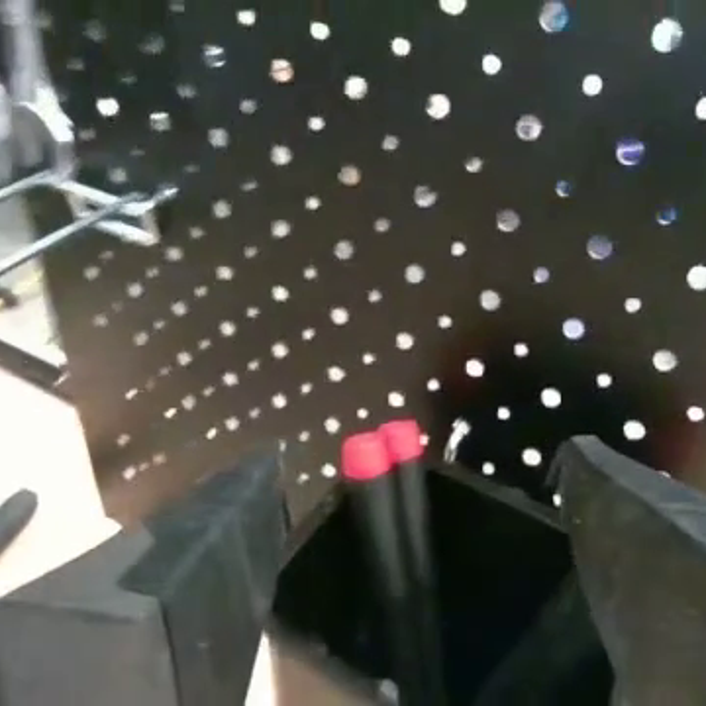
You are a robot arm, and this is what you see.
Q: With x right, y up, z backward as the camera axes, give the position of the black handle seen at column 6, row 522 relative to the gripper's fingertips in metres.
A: (-0.242, -0.090, -0.295)
